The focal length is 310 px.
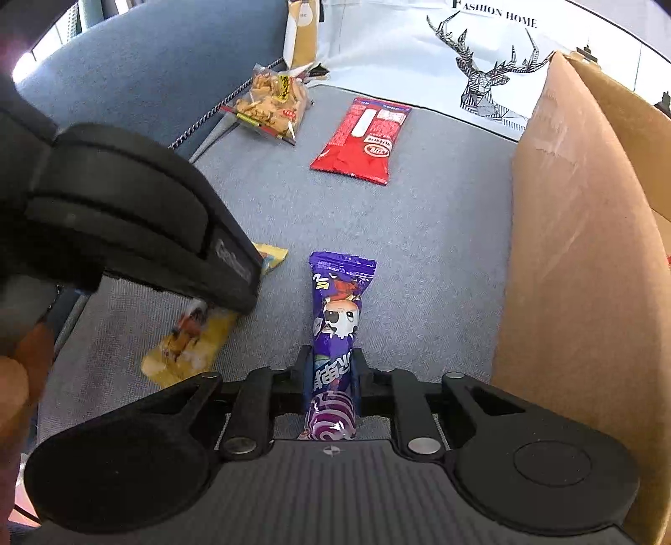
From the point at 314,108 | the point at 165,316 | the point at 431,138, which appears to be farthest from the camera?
the point at 314,108

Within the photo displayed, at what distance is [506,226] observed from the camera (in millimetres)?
222

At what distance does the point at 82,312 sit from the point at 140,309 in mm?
62

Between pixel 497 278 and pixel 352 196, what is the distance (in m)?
0.125

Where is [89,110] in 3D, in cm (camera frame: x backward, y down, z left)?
(-14.3, -11.9, 16.9)

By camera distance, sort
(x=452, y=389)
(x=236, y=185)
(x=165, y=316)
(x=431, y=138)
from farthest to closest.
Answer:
(x=431, y=138), (x=236, y=185), (x=165, y=316), (x=452, y=389)

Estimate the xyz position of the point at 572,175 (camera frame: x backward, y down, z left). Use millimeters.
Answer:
(-118, -54, -122)

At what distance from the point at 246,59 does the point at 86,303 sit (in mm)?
296

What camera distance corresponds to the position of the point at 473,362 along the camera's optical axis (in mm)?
171

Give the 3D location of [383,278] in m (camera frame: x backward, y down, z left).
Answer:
(-0.201, -0.001, -0.033)

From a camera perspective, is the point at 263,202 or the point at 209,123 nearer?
the point at 263,202

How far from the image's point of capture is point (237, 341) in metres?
0.180

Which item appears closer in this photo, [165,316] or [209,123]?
[165,316]

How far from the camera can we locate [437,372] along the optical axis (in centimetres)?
16.9

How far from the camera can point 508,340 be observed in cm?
16.0

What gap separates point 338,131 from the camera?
0.889ft

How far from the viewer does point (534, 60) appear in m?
0.287

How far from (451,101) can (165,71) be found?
0.319 m

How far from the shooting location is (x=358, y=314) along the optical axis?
145 millimetres

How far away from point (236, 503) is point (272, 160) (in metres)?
0.270

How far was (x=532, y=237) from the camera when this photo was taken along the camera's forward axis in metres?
0.166

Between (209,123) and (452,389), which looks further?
(209,123)

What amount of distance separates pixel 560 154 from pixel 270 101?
0.258m
